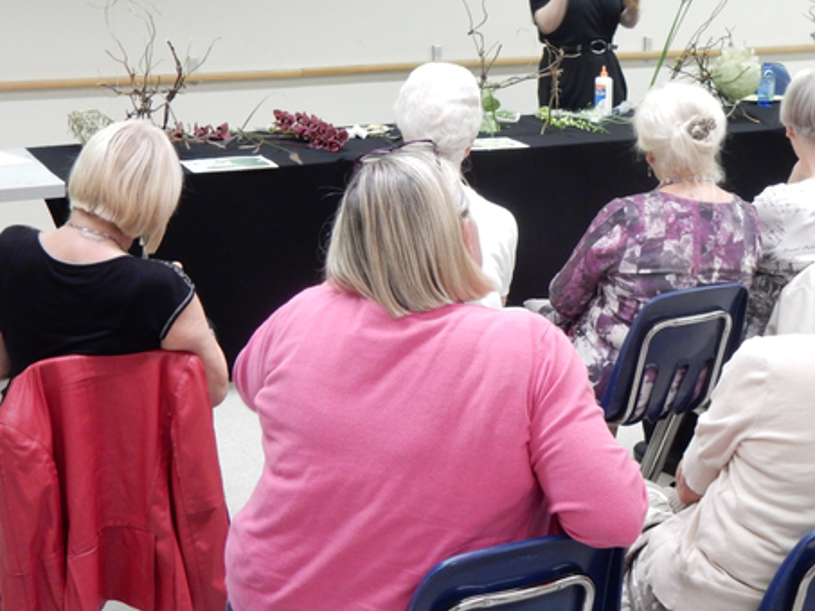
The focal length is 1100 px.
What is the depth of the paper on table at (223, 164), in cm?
341.4
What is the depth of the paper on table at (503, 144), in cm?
377.9
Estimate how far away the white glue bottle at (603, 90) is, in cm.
434.8
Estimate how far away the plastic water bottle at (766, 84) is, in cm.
466.0
